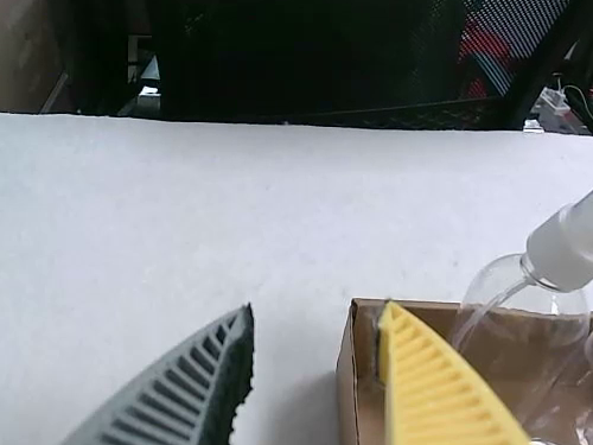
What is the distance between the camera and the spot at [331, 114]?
It's roughly 0.624 metres from the lens.
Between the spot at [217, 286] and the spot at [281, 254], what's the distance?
Roughly 0.041 metres.
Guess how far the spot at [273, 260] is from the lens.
Looks like 0.305 metres.
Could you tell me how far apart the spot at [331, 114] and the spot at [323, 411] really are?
Around 0.435 metres, point to point.
